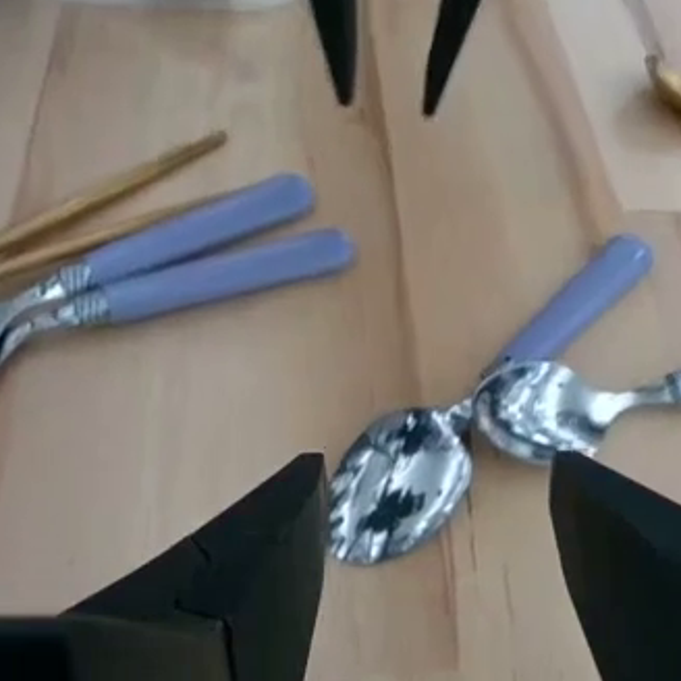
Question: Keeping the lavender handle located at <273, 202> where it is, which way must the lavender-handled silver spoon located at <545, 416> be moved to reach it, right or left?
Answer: Left

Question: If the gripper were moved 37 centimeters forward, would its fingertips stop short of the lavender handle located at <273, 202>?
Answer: No

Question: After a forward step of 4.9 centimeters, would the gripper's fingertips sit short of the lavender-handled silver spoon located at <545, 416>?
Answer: Yes

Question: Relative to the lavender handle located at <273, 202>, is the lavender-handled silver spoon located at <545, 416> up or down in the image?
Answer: Down

